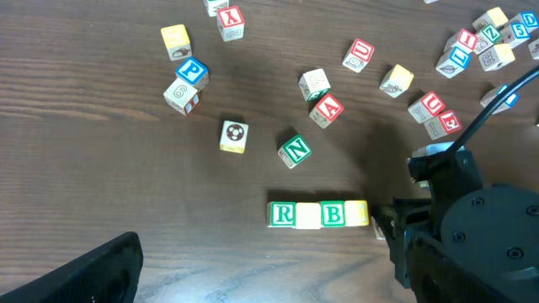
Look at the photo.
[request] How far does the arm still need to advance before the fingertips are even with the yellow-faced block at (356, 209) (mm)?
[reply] I'd say 196 millimetres.
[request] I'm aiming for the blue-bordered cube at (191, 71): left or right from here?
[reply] Pretty sure it's left.
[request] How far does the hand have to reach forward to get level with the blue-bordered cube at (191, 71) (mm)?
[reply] Around 278 millimetres forward.
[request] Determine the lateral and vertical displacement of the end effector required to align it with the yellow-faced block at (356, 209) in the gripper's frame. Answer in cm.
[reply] The gripper should go 10.4 centimetres to the right and 13.7 centimetres down.
